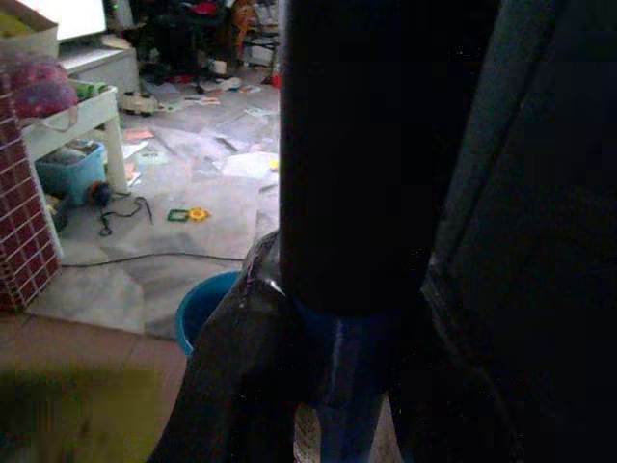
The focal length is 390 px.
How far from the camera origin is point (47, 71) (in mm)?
1021

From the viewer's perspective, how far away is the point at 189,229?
1.365 meters

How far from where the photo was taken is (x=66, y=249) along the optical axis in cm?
120.4

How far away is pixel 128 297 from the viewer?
108.1cm

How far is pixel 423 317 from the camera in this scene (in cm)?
6.8

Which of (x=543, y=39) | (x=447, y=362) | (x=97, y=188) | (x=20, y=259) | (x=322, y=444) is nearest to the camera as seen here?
(x=447, y=362)

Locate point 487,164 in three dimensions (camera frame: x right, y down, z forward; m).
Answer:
(0.303, -0.107, 0.664)

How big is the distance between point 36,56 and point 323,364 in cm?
127.1

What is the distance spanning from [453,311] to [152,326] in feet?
3.497

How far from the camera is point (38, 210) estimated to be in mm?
995

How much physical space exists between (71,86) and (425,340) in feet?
4.327

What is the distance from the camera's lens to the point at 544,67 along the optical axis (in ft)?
1.832

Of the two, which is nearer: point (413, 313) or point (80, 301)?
point (413, 313)

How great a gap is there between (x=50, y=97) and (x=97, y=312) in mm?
575

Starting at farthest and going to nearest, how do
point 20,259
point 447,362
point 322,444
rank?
1. point 20,259
2. point 322,444
3. point 447,362

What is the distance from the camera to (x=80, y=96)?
1189 millimetres

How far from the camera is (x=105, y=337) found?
38.24 inches

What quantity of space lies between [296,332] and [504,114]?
662 mm

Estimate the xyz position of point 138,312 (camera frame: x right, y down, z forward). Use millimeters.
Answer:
(-457, 225, 1045)

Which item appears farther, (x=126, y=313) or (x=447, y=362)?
(x=126, y=313)

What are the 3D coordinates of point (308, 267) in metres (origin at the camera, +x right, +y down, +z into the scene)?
(0.000, 0.006, 0.061)

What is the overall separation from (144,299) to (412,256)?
1.145 m

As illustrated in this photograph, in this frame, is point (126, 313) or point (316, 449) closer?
point (316, 449)
